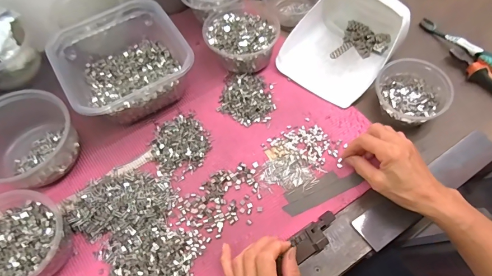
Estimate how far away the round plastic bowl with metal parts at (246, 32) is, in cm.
51.7
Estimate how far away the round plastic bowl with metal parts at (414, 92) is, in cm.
47.9
